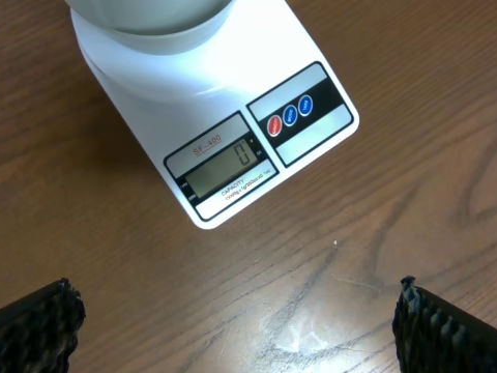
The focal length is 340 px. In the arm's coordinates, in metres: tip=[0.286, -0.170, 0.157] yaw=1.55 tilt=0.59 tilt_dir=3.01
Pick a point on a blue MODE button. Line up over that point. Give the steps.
Blue MODE button: at (305, 104)
Going straight down, the gripper lands at: (222, 258)
Offset right in the picture: about 0.061 m
Offset up in the picture: about 0.117 m
Picture right, in the arm's axes = (cos(yaw), sin(yaw)) = (cos(1.55), sin(1.55)) = (0.021, 1.000)
Picture up, in the arm's axes = (-sin(yaw), cos(yaw)) = (-1.000, 0.021)
Move = offset right * picture right + offset up * picture up = 0.061 * (0.021, 1.000) + 0.117 * (-1.000, 0.021) = (-0.116, 0.063) m
Goal = tip + move = (0.286, -0.170) + (-0.116, 0.063) = (0.170, -0.107) m
Distance to move = sqrt((-0.116)^2 + 0.063^2) = 0.132 m
Lined up before the move (within 0.02 m)? 0.132 >= 0.02, so no
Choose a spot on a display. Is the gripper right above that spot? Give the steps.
Display: at (236, 156)
Going straight down, the gripper lands at: (222, 258)
Offset right in the picture: about 0.008 m
Offset up in the picture: about 0.075 m
Picture right, in the arm's axes = (cos(yaw), sin(yaw)) = (cos(1.55), sin(1.55)) = (0.021, 1.000)
Picture up, in the arm's axes = (-sin(yaw), cos(yaw)) = (-1.000, 0.021)
Move = offset right * picture right + offset up * picture up = 0.008 * (0.021, 1.000) + 0.075 * (-1.000, 0.021) = (-0.075, 0.010) m
Goal = tip + move = (0.286, -0.170) + (-0.075, 0.010) = (0.211, -0.160) m
Distance to move = sqrt((-0.075)^2 + 0.010^2) = 0.076 m
Lined up (within 0.02 m)? 0.076 >= 0.02, so no
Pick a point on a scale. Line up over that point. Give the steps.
Scale: at (234, 105)
Going straight down, the gripper lands at: (222, 258)
Offset right in the picture: about 0.006 m
Offset up in the picture: about 0.113 m
Picture right, in the arm's axes = (cos(yaw), sin(yaw)) = (cos(1.55), sin(1.55)) = (0.021, 1.000)
Picture up, in the arm's axes = (-sin(yaw), cos(yaw)) = (-1.000, 0.021)
Move = offset right * picture right + offset up * picture up = 0.006 * (0.021, 1.000) + 0.113 * (-1.000, 0.021) = (-0.113, 0.008) m
Goal = tip + move = (0.286, -0.170) + (-0.113, 0.008) = (0.173, -0.162) m
Distance to move = sqrt((-0.113)^2 + 0.008^2) = 0.113 m
Lined up before the move (within 0.02 m)? 0.113 >= 0.02, so no
